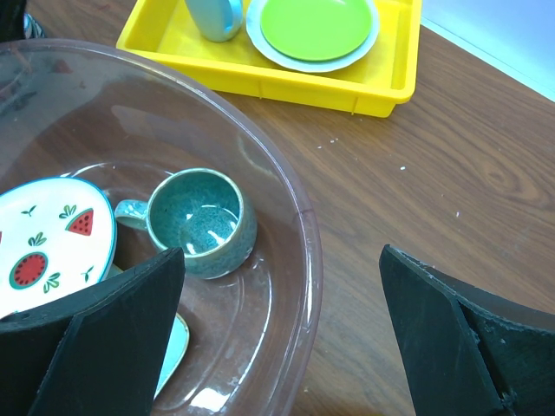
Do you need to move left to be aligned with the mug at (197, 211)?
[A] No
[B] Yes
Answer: B
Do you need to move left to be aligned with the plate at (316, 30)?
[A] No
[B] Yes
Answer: A
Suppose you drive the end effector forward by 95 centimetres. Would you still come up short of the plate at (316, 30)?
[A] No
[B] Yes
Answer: A
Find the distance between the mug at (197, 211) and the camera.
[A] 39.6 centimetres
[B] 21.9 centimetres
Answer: A
